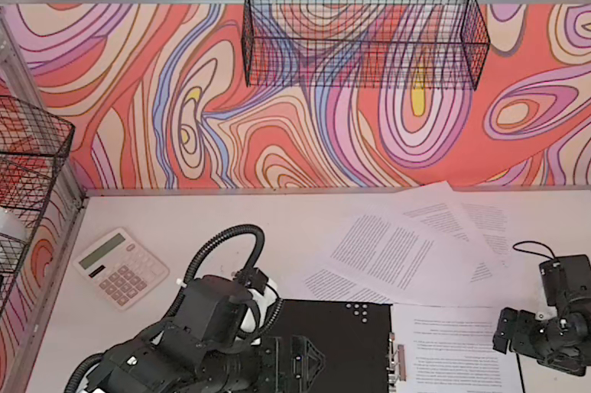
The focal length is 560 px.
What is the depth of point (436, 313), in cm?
102.4
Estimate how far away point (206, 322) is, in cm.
54.3
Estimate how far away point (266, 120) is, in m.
1.14
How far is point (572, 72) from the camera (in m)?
1.07
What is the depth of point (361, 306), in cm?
104.7
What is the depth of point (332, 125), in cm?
116.1
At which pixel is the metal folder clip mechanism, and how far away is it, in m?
(396, 351), 0.973 m
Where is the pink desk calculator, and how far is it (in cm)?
(118, 263), 107.1 cm
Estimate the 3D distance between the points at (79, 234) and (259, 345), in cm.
67.9
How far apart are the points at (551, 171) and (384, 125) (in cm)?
40.9
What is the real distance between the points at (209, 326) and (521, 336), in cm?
49.1
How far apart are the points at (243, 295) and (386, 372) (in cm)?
45.4
